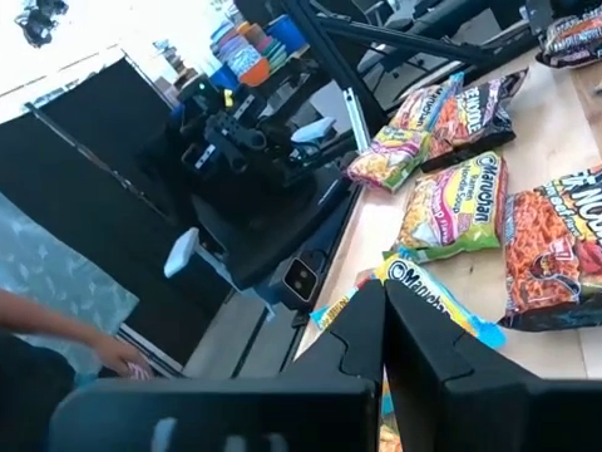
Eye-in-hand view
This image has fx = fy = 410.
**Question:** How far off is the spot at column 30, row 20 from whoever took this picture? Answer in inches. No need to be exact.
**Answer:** 153in, roughly.

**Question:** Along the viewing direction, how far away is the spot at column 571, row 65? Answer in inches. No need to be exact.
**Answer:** Somewhere near 18in.

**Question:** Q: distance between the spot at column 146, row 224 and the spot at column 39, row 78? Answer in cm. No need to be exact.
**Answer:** Around 217cm, point to point.

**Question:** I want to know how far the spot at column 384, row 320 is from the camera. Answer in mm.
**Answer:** Around 80mm.

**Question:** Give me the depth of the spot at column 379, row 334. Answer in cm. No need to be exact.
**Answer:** About 7cm.

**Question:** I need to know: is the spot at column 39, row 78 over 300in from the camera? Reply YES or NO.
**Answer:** NO

